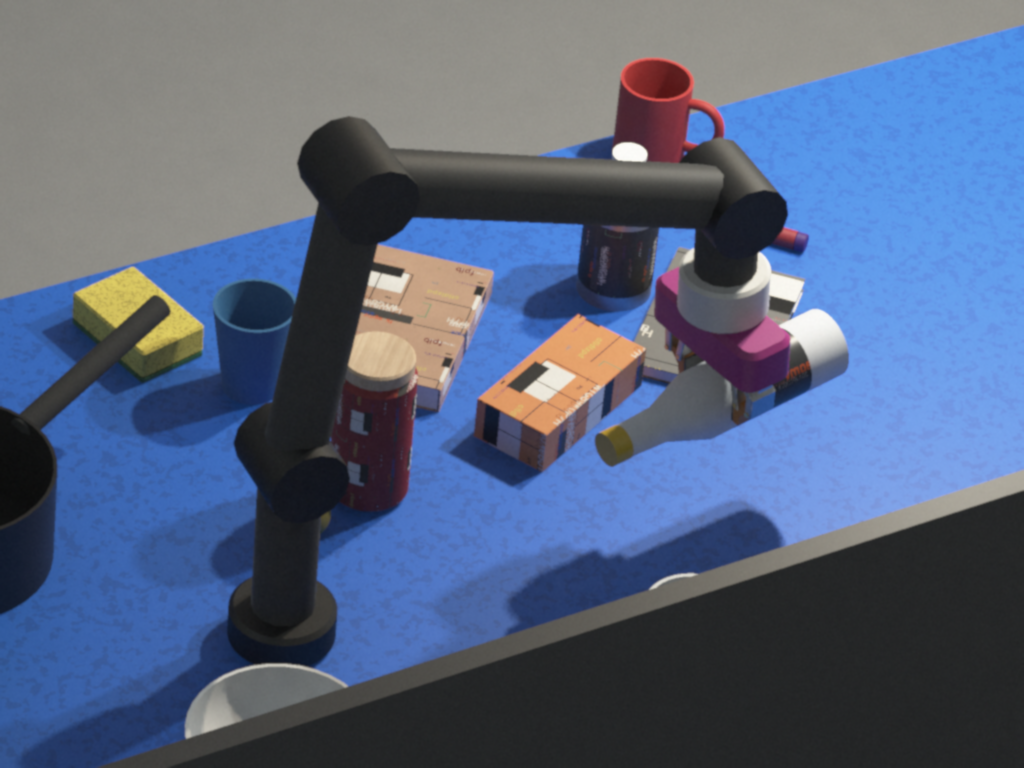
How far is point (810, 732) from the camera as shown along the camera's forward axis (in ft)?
10.621

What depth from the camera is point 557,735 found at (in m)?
3.081

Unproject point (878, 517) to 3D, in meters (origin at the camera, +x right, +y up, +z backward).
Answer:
(0.277, -0.101, -3.143)

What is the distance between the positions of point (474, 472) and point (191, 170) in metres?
1.404

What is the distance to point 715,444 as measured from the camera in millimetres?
3580

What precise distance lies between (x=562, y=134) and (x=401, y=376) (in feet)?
5.270

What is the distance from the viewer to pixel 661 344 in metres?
3.657

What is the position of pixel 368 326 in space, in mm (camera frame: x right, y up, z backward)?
(-125, 50, -3625)

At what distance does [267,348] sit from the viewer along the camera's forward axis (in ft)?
11.562

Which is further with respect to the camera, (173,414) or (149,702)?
(173,414)

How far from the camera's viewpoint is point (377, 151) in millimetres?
3060

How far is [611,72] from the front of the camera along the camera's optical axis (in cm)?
506.6

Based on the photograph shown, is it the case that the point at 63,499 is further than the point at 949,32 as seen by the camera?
No

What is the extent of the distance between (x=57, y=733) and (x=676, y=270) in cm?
62.6

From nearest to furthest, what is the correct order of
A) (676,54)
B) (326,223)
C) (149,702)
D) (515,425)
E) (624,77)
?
(326,223) → (149,702) → (515,425) → (624,77) → (676,54)

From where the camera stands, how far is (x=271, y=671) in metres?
3.262

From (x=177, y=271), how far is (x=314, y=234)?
622 millimetres
